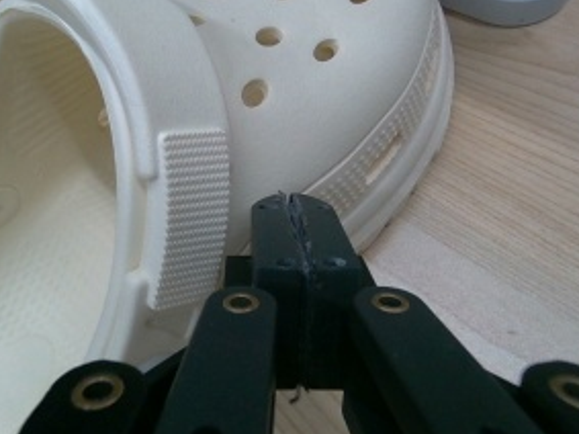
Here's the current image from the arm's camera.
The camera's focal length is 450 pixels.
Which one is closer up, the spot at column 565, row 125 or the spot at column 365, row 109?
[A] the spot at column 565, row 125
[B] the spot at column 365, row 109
[B] the spot at column 365, row 109
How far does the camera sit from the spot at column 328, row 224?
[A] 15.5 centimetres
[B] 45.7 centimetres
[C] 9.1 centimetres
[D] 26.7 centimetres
[C] 9.1 centimetres
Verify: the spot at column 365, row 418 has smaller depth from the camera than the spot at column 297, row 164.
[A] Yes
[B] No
[A] Yes
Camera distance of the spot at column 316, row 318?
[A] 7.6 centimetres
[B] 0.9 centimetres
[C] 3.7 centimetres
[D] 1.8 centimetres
[A] 7.6 centimetres
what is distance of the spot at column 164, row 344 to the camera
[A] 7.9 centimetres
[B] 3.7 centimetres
[A] 7.9 centimetres
